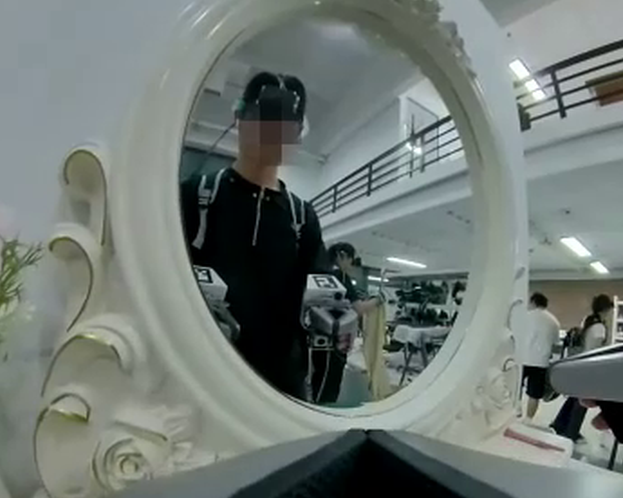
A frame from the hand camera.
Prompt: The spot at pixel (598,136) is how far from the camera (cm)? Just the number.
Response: 143.6

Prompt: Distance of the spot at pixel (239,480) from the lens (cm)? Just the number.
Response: 6.0

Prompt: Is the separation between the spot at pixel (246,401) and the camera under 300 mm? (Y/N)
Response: Y

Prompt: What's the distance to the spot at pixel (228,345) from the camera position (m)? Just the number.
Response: 0.205

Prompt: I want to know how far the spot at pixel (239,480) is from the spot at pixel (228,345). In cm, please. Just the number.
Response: 15.2

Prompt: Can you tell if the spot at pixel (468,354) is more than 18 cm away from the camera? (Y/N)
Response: Y

